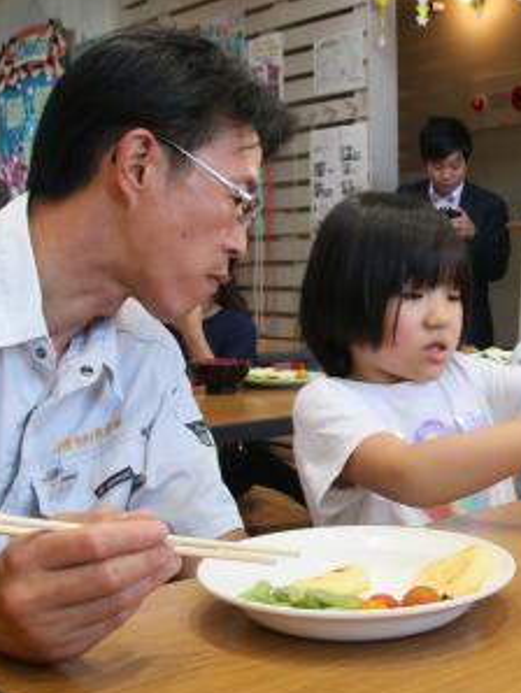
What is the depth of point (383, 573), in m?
1.053
